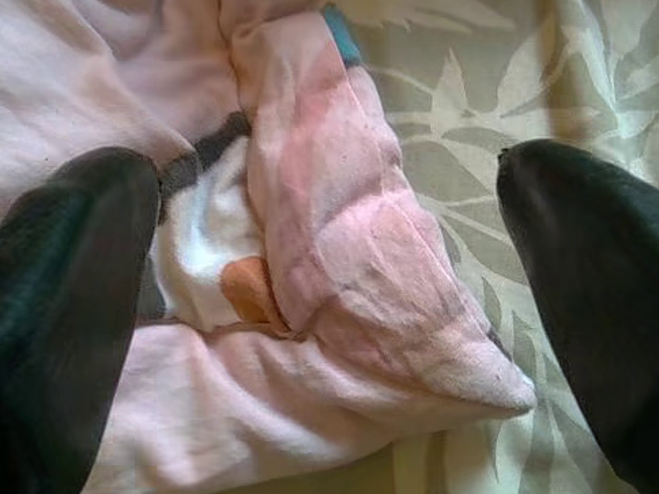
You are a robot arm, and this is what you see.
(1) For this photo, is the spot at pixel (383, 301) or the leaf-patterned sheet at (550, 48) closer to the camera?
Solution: The spot at pixel (383, 301) is nearer.
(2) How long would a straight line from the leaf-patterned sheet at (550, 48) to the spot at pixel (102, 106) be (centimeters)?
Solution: Around 14.4 cm, point to point.
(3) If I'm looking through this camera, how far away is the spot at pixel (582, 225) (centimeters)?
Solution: Depth: 7.3 cm.
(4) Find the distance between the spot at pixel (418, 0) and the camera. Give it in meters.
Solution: Around 0.186 m.
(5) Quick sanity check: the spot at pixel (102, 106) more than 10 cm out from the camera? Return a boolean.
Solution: true
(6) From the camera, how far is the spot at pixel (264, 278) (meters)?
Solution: Approximately 0.150 m.
